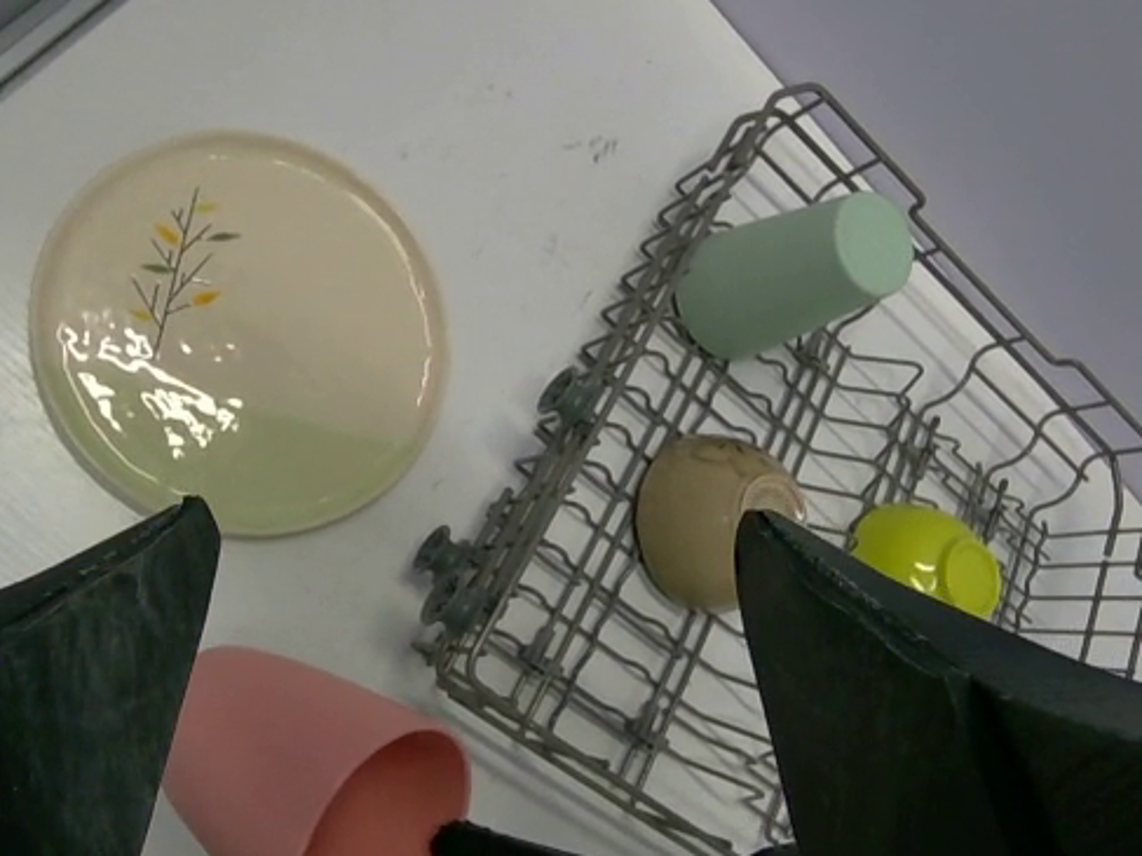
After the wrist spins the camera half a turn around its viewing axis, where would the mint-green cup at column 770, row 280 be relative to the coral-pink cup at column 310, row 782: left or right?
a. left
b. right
a. left
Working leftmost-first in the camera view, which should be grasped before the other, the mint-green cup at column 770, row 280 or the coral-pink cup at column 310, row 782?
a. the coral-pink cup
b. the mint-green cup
a. the coral-pink cup
